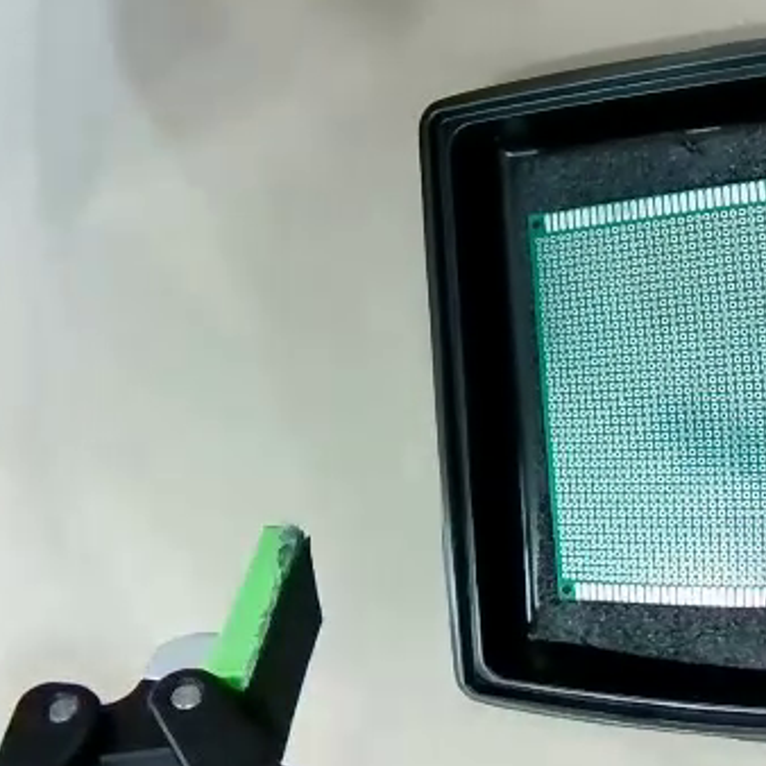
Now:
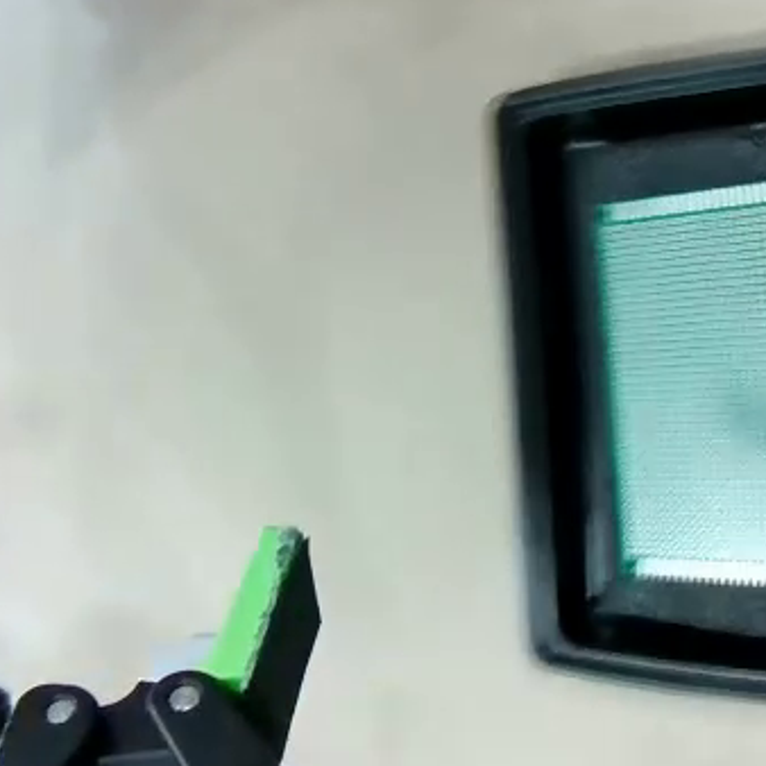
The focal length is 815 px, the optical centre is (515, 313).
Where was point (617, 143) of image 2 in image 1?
[551, 152]
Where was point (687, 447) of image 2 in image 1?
[623, 466]
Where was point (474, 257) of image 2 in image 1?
[406, 272]
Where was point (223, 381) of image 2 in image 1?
[159, 402]
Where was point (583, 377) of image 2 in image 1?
[515, 394]
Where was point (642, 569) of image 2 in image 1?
[578, 595]
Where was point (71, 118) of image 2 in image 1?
[15, 135]
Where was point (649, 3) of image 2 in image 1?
[583, 9]
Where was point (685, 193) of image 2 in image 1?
[618, 202]
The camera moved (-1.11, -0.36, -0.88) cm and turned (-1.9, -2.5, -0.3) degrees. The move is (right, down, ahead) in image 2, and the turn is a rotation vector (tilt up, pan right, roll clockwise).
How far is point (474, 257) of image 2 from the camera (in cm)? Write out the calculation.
Same point in image 1: (406, 272)
Lens distortion: small
With the camera's turn undone = (406, 272) rotated by (1.9, 2.5, 0.3) degrees = (442, 245)
Disparity in x = 442 - 474 = -32 px
Pixels from centre = 442 - 515 = -73 px
Depth = (focal length * move right - pixels from centre * move ahead) / disparity = (815 * (-1.11) - (-73) * (-0.88)) / (-32) = (-904.65 - 64.24) / (-32) = -968.89 / (-32) = 30.3 cm
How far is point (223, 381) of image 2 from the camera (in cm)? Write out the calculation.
Same point in image 1: (159, 402)
Lens distortion: too large to triangulate
Depth by eye ≈ 36.7 cm
